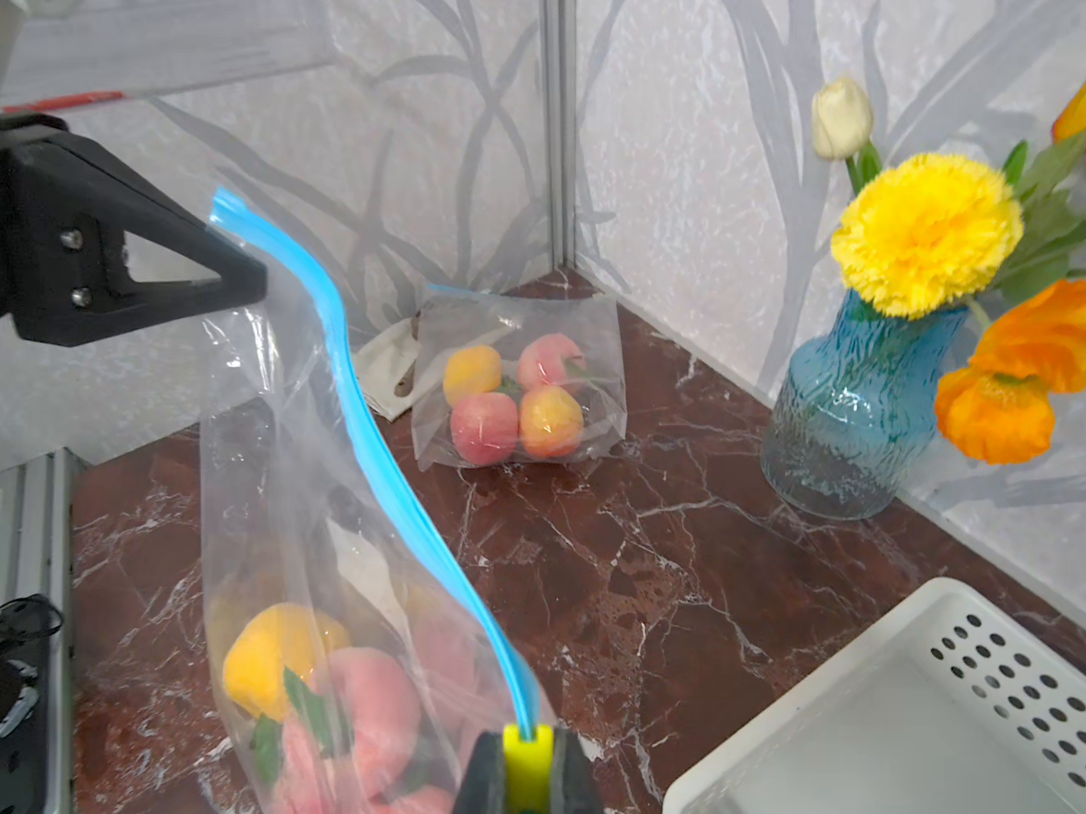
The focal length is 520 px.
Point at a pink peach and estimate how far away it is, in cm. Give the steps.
Pixel: (552, 350)
Endpoints: (518, 365), (583, 355)
Span in pixels = √((583 - 518)² + (365 - 355)²) = 66 px
Real span ≈ 7.3 cm
Depth = focal length · real span / span in pixels = 520 · 7.3 / 66 = 57.5 cm
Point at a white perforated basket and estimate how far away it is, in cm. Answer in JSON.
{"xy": [947, 779], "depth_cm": 34.3}
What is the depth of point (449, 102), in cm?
64.6
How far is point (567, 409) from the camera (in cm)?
51.6
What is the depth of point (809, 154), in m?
0.476
